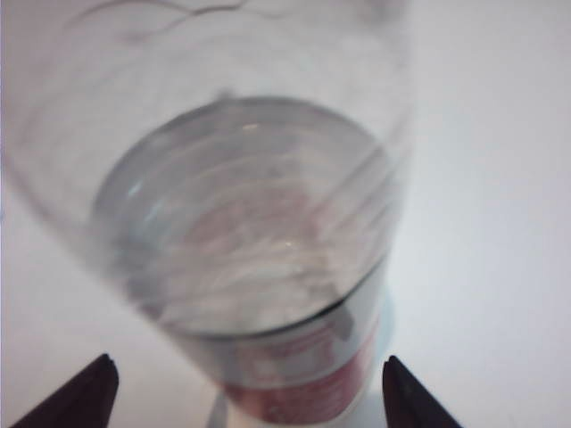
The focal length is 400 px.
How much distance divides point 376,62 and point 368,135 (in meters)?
0.081

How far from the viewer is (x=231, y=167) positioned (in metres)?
0.258

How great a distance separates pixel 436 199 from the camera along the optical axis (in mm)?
233

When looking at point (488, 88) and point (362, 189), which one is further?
point (488, 88)

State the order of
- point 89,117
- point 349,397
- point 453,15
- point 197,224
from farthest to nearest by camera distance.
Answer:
point 453,15
point 89,117
point 197,224
point 349,397

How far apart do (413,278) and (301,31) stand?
235 millimetres

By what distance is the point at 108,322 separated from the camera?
206 millimetres

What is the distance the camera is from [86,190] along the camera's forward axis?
257 millimetres

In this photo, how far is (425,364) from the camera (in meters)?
0.182

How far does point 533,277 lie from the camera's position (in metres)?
0.201

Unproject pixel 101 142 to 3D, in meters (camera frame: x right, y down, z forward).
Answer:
(-0.129, -0.048, 0.279)

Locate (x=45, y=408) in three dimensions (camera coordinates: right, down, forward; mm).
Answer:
(-48, 38, 79)

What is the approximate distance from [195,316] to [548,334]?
0.539ft

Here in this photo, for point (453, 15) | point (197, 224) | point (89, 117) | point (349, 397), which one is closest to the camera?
point (349, 397)

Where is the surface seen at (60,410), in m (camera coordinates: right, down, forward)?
(-0.045, 0.039, 0.080)

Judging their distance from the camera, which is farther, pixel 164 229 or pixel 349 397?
pixel 164 229

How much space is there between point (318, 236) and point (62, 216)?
15.8cm

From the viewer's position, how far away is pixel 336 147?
0.261 meters

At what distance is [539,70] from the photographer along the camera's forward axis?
11.47 inches

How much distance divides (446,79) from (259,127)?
140 millimetres

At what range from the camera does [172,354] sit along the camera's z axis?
7.63 inches

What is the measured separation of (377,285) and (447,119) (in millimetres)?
133
